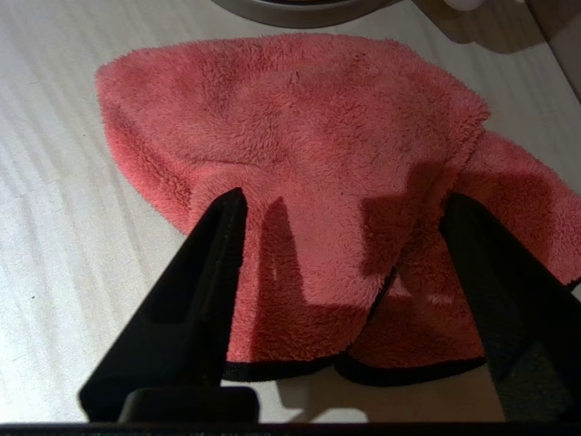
From this vantage point, how far off is the cloth at pixel x=315, y=157? 12.6 cm
Compare the depth of point x=8, y=231 and point x=194, y=170; which is closer to the camera? point x=194, y=170
camera to point x=396, y=102 distance pls 12.0 cm
What is the depth value of point x=160, y=247? 17.7 cm
Range to point x=381, y=387? 16.6 cm
Where along the depth axis is point x=430, y=267, counting from the camera? 14.6 cm
